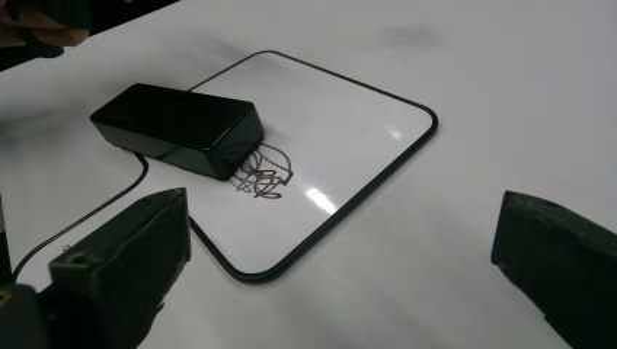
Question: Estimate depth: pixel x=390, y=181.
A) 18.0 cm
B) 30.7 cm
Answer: A) 18.0 cm

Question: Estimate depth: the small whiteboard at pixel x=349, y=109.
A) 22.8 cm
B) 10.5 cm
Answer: A) 22.8 cm

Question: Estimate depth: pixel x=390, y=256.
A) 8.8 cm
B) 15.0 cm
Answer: B) 15.0 cm

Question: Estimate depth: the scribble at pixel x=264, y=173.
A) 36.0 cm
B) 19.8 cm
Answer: B) 19.8 cm

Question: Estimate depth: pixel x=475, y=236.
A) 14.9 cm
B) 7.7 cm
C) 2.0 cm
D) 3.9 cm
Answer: A) 14.9 cm

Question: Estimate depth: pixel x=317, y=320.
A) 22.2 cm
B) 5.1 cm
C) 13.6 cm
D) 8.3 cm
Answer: C) 13.6 cm

